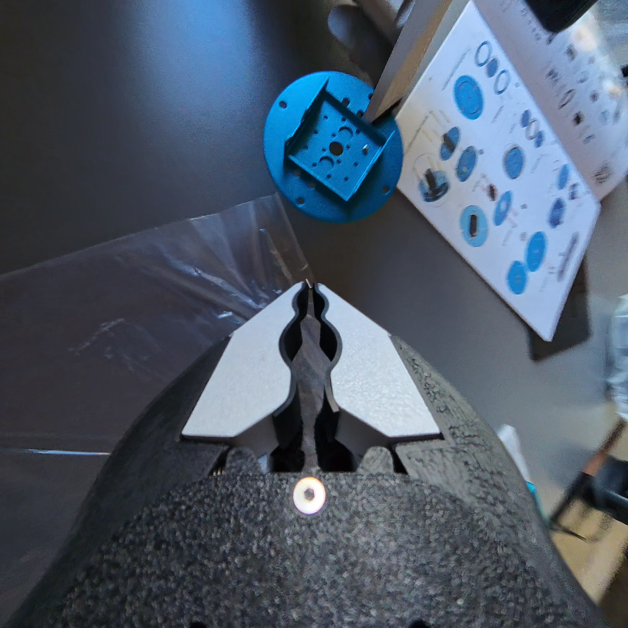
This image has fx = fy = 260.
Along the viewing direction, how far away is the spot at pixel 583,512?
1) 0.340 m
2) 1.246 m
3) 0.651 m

1)

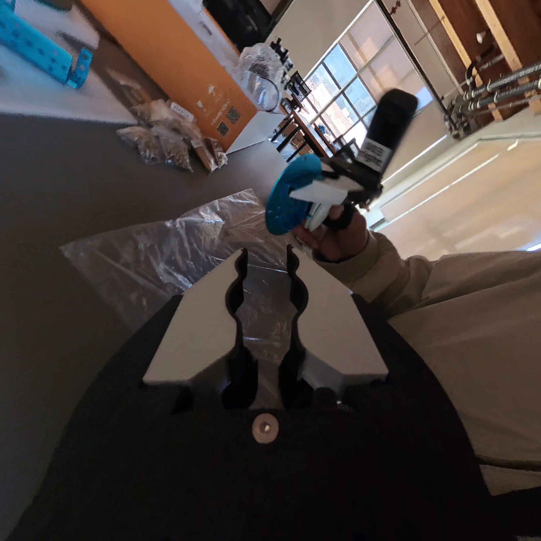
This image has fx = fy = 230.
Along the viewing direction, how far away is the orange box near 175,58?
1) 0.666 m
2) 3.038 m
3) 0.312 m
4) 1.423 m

3)

